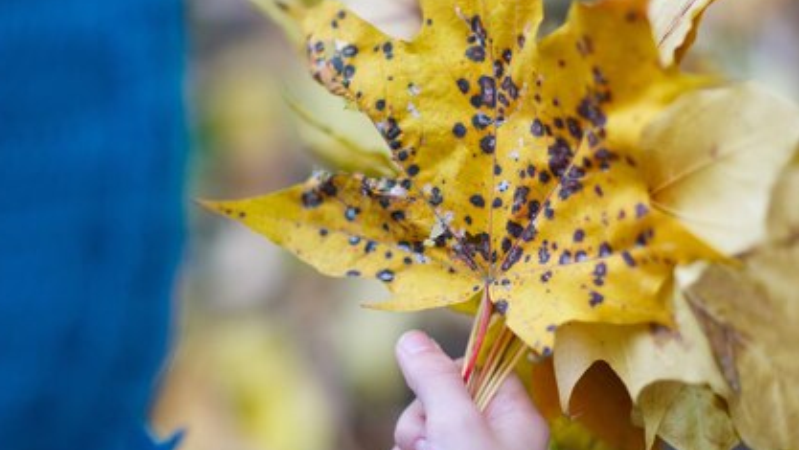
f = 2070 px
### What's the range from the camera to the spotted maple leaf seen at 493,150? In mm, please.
690 mm

